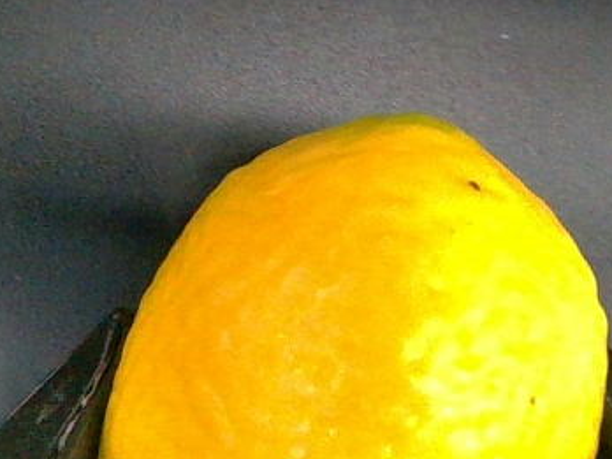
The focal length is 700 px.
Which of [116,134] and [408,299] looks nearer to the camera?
[408,299]

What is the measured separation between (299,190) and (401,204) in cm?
1.0

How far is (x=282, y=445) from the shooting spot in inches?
2.49

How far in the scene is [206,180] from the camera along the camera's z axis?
11.4cm

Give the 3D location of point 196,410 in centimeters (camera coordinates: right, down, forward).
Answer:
(-1.0, 1.7, 6.6)

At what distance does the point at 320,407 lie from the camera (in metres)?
0.063

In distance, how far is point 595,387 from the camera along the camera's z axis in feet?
0.243

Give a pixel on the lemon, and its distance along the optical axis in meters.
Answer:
(347, 380), 0.063 meters

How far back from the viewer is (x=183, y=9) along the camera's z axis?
11.0cm

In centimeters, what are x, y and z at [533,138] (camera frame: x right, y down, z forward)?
(3.7, -1.5, 11.7)

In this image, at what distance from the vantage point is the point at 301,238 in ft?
0.220

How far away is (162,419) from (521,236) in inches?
1.58

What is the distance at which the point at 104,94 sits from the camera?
0.111 m

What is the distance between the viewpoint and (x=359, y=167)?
0.235 feet

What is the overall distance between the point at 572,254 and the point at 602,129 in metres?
0.048

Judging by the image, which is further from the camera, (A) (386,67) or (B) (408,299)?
(A) (386,67)

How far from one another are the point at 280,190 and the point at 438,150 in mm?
18

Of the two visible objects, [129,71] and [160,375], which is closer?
[160,375]
